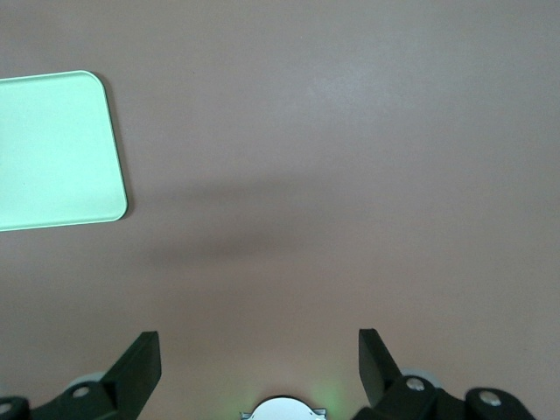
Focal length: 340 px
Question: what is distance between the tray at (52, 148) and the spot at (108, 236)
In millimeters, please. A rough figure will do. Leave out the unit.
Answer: 187

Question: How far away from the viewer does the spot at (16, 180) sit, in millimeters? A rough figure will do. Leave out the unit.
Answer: 625

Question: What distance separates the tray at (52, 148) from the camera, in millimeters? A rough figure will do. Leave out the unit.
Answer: 609

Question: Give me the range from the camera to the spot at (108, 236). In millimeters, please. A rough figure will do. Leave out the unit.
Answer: 650

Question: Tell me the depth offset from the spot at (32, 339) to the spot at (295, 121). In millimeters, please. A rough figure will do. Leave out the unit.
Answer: -130

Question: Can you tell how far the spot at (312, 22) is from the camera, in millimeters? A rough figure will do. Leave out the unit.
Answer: 545

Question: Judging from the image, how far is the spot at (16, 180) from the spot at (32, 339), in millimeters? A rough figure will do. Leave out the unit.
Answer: 344

